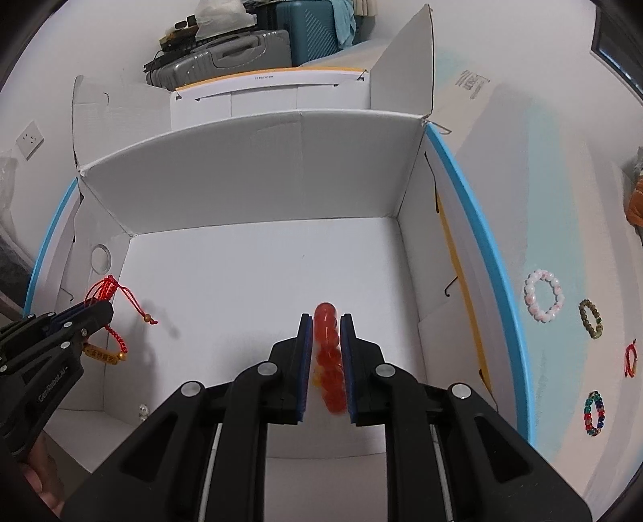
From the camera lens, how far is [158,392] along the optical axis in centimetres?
16.3

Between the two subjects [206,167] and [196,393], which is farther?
[206,167]

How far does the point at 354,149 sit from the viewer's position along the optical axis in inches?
7.04

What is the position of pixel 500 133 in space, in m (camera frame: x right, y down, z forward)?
(0.407, -0.303, 0.421)

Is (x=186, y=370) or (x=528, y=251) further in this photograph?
(x=528, y=251)

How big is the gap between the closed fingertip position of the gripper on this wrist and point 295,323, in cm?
7.7

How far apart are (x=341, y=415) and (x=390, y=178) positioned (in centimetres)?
20.0

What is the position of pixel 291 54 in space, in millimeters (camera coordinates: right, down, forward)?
(-130, -729, 634)

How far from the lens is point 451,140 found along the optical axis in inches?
14.57

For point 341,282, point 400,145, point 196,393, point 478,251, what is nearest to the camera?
point 196,393

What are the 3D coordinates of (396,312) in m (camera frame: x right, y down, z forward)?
(0.058, 0.043, 0.204)

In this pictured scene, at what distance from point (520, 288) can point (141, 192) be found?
0.412 meters

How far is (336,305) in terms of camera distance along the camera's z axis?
207 millimetres

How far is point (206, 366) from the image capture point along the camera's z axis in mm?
179

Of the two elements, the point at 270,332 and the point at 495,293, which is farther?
the point at 270,332

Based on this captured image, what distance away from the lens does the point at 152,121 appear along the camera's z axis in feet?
0.859

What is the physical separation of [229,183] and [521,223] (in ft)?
1.201

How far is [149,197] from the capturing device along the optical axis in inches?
7.70

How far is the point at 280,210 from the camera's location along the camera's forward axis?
23.6cm

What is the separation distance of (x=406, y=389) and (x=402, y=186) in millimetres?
188

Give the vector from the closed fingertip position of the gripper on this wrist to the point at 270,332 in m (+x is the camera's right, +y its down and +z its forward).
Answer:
(-0.049, 0.022, 0.066)

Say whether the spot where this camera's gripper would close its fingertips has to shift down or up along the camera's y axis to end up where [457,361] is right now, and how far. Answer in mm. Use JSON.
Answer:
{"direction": "down", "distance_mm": 25}

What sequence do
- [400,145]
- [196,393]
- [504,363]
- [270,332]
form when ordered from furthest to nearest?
1. [270,332]
2. [400,145]
3. [504,363]
4. [196,393]

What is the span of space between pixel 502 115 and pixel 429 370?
722mm

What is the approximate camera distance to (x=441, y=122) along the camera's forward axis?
1.345ft

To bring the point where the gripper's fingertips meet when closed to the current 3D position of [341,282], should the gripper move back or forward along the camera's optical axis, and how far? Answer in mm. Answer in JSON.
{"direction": "forward", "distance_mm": 88}

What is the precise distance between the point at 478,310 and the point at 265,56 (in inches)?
33.65
